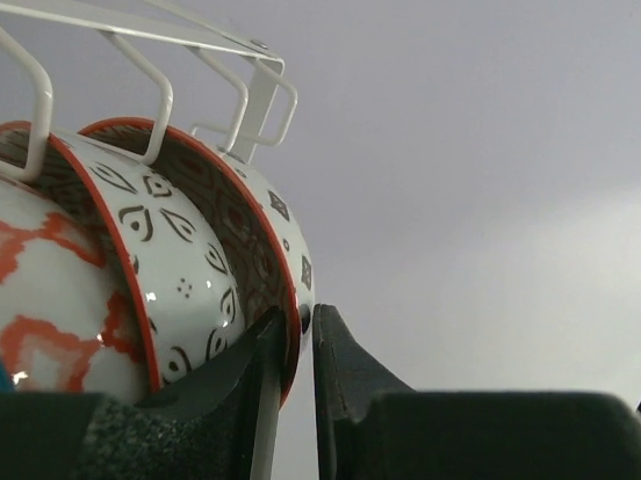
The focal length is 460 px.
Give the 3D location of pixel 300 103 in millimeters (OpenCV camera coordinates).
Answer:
(-20, -134, 452)

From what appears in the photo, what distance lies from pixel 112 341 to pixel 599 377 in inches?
29.53

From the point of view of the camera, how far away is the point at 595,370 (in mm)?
648

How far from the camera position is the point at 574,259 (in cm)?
58.3

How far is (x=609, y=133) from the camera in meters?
0.55

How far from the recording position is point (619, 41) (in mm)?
517

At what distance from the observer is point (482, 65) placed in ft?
1.59

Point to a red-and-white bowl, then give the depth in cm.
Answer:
(26, 285), 7.5 cm

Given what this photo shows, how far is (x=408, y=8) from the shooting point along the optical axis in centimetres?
45.2

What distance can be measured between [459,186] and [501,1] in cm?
19.2

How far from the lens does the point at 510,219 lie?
544mm

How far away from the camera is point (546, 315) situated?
59.8 cm

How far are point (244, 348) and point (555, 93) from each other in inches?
21.08

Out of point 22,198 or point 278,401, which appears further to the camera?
point 278,401

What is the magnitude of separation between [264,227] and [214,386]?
0.187 ft

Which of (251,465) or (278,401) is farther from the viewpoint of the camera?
(278,401)

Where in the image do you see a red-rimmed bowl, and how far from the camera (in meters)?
[247, 241], 0.134 meters

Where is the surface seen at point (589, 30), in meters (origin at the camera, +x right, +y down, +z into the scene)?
(0.296, -0.230, 0.504)

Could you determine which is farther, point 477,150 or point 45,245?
point 477,150
